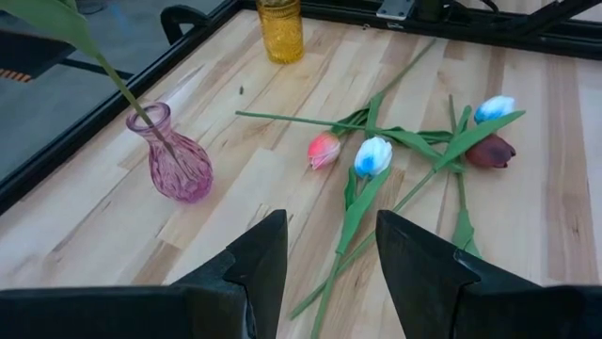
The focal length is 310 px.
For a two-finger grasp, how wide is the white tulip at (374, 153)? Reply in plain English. I'd put it at 3.5 cm.
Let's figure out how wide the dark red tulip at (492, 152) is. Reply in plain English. Probably around 3.6 cm.
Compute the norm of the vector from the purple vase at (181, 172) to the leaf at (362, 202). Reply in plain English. They're about 18.0 cm apart.
